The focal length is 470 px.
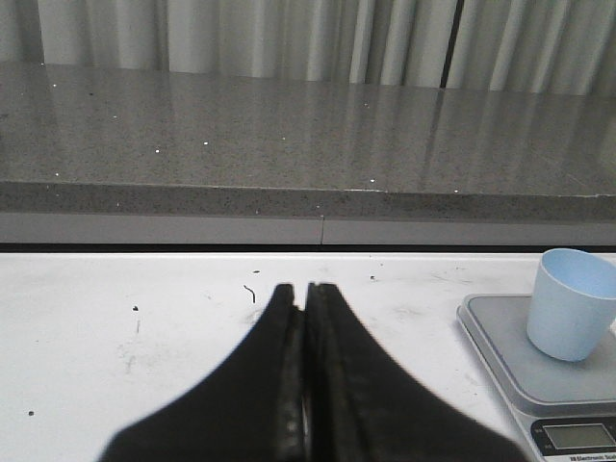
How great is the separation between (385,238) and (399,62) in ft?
2.14

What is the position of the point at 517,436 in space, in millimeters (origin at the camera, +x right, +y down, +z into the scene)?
(175, 190, 399)

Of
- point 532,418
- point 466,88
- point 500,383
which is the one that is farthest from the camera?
point 466,88

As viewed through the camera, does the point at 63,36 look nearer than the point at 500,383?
No

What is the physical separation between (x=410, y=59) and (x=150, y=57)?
617 mm

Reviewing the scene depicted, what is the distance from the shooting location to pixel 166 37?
1077 millimetres

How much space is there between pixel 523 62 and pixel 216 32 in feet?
2.48

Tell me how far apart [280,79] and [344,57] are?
0.16m

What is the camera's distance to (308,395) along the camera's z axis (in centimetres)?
9.8

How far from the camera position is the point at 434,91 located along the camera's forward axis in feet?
3.70

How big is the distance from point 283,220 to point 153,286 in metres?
0.17

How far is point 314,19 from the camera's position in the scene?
1062 mm

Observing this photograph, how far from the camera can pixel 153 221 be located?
1.945ft

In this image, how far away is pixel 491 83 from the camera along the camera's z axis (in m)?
1.19

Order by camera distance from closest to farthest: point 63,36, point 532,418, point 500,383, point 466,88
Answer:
point 532,418, point 500,383, point 63,36, point 466,88

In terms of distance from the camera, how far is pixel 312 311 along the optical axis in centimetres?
10.9

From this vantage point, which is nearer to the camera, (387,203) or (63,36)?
(387,203)

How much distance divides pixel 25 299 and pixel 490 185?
1.908 ft

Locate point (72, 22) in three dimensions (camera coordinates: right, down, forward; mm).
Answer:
(-509, -403, 1027)

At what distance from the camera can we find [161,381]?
16.82 inches

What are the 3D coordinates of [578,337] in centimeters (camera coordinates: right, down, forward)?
(23.6, 11.1, 41.6)

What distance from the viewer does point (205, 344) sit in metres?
0.47

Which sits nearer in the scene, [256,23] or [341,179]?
[341,179]
